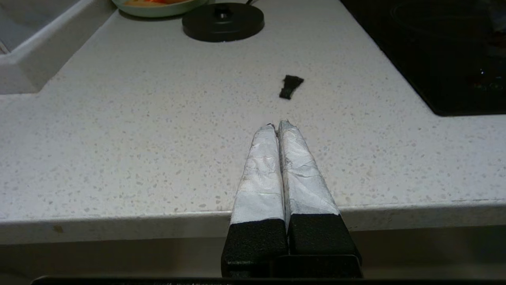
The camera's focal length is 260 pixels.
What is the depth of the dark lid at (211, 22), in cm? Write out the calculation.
Real size ≈ 13.1 cm
Edges: (182, 24), (263, 19)
Size in pixels = √((263 - 182)² + (24 - 19)²) = 81 px
Depth = focal length · real size / size in pixels = 260 · 13.1 / 81 = 42.0 cm
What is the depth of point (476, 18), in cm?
43.0
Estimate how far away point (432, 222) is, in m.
0.212
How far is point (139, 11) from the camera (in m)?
0.451
